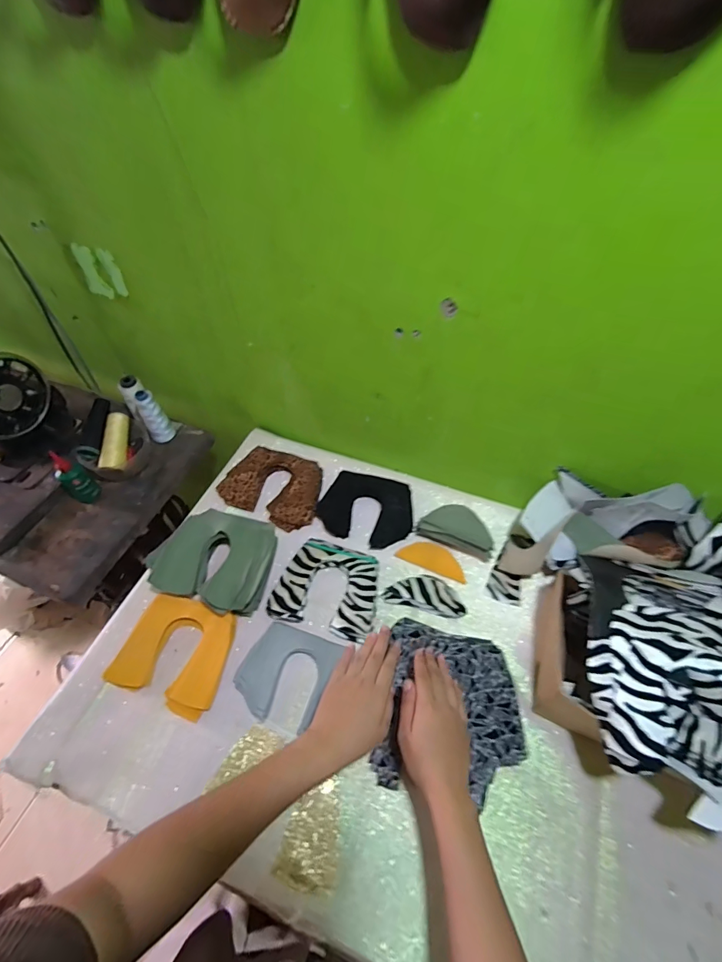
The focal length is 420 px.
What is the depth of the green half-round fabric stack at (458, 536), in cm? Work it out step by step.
Endpoints: (417, 522), (492, 551)
Real size ~ 13.2 cm
Size in the image = sqrt((492 - 417)**2 + (551 - 522)**2) = 80 px
Depth = focal length * real size / size in the image = 420 * 13.2 / 80 = 69.3 cm
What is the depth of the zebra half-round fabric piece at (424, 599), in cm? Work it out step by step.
Endpoints: (384, 590), (466, 610)
Real size ~ 12.9 cm
Size in the image = sqrt((466 - 384)**2 + (610 - 590)**2) = 84 px
Depth = focal length * real size / size in the image = 420 * 12.9 / 84 = 64.5 cm
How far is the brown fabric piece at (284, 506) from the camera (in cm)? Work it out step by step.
Endpoints: (227, 473), (315, 512)
Real size ~ 17.5 cm
Size in the image = sqrt((315 - 227)**2 + (512 - 473)**2) = 96 px
Depth = focal length * real size / size in the image = 420 * 17.5 / 96 = 76.6 cm
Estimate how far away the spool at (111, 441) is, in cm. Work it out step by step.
Endpoints: (116, 412), (112, 470)
Real size ~ 10.9 cm
Size in the image = sqrt((116 - 112)**2 + (470 - 412)**2) = 58 px
Depth = focal length * real size / size in the image = 420 * 10.9 / 58 = 78.9 cm
